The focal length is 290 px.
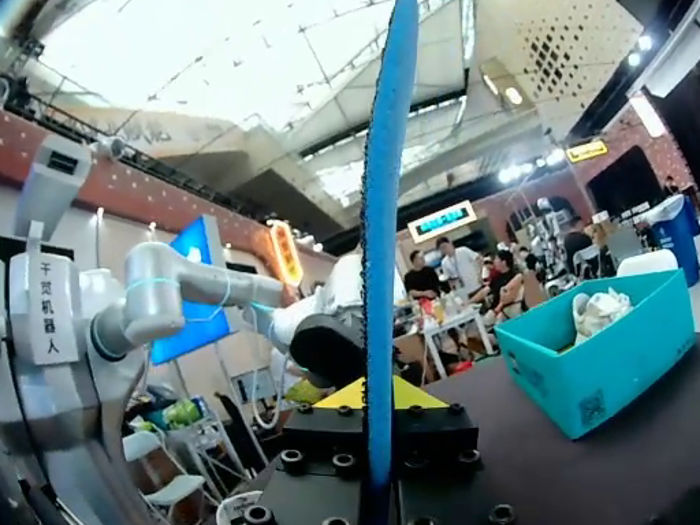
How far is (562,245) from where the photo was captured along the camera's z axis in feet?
11.22

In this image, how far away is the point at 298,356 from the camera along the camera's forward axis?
0.31 m

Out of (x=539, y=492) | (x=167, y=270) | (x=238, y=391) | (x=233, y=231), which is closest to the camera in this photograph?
(x=539, y=492)

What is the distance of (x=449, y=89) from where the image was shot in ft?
15.94

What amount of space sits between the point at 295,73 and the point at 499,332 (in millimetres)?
4632

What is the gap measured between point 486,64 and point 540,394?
20.498ft

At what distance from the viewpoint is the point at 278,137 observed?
479.1cm

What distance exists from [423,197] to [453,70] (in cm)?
325.6

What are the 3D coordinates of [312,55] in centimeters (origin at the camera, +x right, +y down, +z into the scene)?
(-66.7, -315.9, 356.3)

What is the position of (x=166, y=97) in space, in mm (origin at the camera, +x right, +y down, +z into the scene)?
(-2746, -2380, 3050)

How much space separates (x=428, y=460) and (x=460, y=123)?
655.2 centimetres

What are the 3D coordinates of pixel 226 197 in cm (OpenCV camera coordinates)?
(-254.1, -132.1, 540.6)

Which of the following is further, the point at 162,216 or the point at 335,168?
the point at 335,168

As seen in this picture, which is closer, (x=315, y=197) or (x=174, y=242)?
(x=174, y=242)

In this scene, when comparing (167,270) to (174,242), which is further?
(174,242)

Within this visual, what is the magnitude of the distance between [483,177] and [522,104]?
6.837ft

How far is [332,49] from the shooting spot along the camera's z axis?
3575 mm

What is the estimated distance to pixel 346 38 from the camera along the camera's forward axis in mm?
3442

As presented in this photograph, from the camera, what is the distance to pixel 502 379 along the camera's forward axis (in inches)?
23.79

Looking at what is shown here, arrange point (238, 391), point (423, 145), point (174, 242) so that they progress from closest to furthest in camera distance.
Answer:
point (174, 242)
point (238, 391)
point (423, 145)

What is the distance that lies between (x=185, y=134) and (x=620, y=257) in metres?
6.43

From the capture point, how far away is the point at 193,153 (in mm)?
4187

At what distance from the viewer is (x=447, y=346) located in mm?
2909
